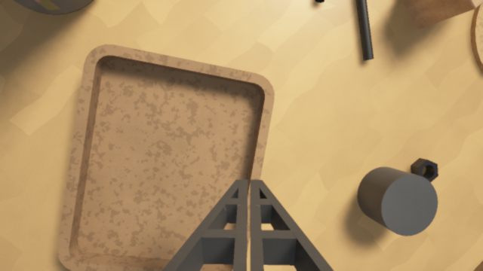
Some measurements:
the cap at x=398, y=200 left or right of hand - right
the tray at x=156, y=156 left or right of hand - left
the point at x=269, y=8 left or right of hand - right
